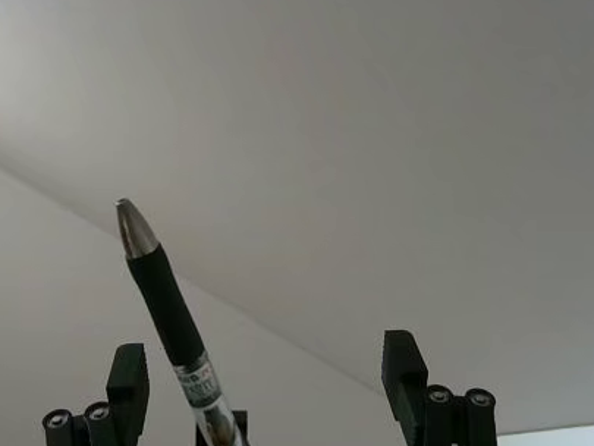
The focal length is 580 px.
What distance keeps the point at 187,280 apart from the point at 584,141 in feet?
2.277

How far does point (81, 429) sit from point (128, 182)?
1.771 ft

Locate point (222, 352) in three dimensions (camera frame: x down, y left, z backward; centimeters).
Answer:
(19.3, 11.3, -87.0)

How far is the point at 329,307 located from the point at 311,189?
24.6cm

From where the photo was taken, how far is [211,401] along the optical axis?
17.9 centimetres

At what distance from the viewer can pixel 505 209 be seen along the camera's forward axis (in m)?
0.363

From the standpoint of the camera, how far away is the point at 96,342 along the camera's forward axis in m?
0.844

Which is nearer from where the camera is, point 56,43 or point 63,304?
point 56,43

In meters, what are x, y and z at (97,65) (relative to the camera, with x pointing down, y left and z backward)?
(-0.128, 0.162, -0.450)

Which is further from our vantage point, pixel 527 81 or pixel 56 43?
pixel 56 43

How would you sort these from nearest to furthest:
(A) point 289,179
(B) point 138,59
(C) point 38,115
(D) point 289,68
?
(D) point 289,68
(B) point 138,59
(A) point 289,179
(C) point 38,115

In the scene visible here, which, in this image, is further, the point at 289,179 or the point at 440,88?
the point at 289,179

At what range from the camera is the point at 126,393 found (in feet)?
0.514

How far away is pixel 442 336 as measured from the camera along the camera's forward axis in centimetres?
58.1

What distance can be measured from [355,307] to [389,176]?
262 mm

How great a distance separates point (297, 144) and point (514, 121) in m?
0.158

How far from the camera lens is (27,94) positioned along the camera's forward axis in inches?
22.88

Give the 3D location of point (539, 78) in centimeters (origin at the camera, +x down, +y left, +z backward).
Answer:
(-6.6, -10.9, -26.6)

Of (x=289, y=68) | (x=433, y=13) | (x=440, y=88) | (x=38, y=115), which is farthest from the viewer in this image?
(x=38, y=115)

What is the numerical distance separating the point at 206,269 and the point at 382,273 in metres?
0.336

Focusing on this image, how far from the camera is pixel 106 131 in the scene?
55.9 centimetres

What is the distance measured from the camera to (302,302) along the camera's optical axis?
70.3 centimetres

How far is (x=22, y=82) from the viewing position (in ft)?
1.840
